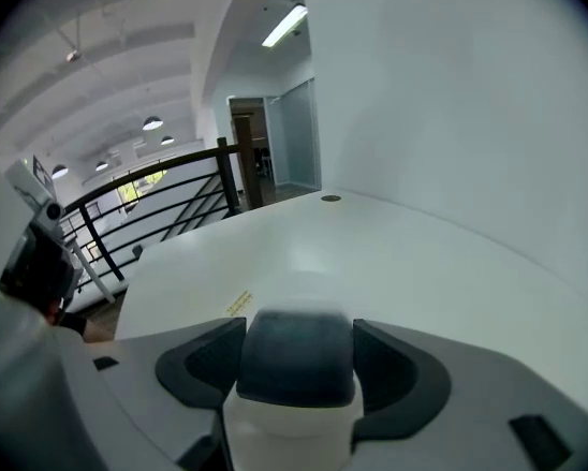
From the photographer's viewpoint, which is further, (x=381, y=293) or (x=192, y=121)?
(x=192, y=121)

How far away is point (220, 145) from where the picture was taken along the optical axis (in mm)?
2869

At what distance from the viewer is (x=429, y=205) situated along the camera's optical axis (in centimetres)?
32.9

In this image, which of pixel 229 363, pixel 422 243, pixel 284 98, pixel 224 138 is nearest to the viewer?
pixel 229 363

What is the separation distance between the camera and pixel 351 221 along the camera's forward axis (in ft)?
1.120

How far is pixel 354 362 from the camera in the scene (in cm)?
7.8

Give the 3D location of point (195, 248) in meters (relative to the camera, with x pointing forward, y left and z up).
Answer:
(0.309, 0.205, -0.026)

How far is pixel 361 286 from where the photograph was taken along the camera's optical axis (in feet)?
0.606

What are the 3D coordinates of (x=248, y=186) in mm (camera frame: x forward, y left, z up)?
(1828, 534, 579)

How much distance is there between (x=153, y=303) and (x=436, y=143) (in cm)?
61.6

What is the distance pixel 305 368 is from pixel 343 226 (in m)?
0.281

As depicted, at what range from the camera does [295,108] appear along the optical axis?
4116 millimetres

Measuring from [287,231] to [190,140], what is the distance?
6.581 metres

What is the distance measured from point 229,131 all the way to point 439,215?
5264 millimetres

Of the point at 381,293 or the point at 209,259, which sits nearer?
the point at 381,293

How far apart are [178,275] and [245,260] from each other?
120mm

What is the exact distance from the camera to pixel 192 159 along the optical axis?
1.402m

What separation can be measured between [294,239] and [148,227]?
2.249 meters

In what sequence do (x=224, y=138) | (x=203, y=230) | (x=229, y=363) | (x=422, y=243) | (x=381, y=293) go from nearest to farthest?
(x=229, y=363) → (x=381, y=293) → (x=422, y=243) → (x=203, y=230) → (x=224, y=138)

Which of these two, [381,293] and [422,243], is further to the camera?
[422,243]

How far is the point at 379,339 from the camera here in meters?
0.060

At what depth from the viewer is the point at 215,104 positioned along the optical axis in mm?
3600

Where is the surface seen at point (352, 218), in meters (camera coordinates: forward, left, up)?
(0.355, -0.133, 0.040)
